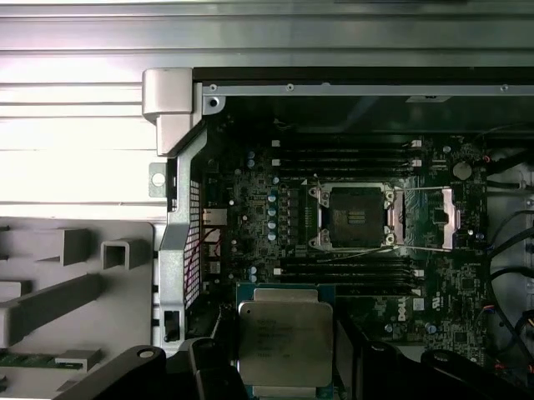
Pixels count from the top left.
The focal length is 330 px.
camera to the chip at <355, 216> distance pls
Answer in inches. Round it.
Roughly 14 in
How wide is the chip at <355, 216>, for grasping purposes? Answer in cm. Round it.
Roughly 6 cm
